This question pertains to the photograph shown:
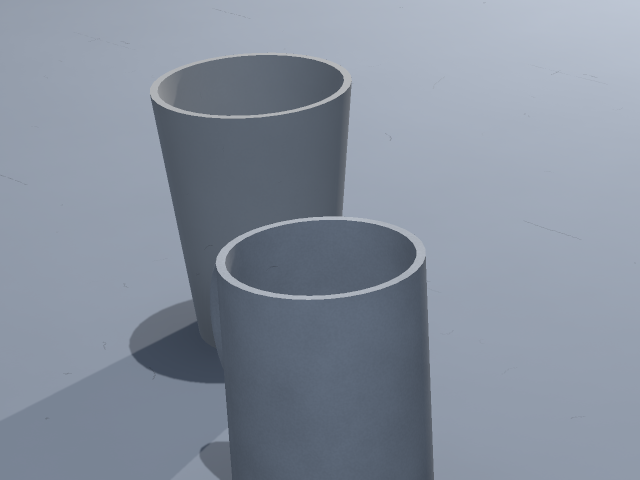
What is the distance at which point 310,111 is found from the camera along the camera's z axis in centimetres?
82.6

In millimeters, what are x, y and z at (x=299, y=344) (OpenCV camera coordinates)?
(-6, 33, 695)

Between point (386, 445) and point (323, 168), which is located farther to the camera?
point (323, 168)

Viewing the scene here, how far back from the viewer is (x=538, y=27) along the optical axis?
4.072 feet

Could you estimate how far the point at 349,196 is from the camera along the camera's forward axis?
3.347 ft

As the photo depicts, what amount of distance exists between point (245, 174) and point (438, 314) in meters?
0.114

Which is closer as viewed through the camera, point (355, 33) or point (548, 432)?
point (548, 432)

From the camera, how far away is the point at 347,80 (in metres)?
0.853

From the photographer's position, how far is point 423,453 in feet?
2.396

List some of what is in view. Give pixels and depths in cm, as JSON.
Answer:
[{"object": "cup", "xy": [249, 152], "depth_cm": 82.6}]

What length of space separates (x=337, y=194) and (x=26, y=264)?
17.5 centimetres

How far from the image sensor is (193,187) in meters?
0.842

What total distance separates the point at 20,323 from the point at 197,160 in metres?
0.125

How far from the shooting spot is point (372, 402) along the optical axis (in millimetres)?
706

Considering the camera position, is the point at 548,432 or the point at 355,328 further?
the point at 548,432

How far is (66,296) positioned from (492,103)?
291 mm

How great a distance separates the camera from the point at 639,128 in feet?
3.553

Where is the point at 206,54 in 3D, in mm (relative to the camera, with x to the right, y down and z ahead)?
(-63, -102, 1227)
